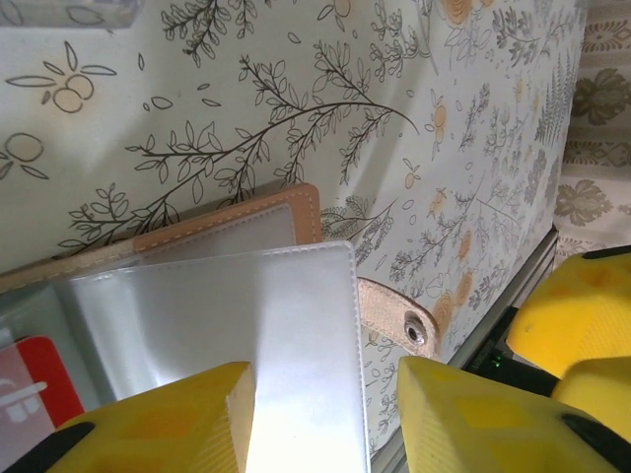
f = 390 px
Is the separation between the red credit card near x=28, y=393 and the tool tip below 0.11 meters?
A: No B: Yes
B
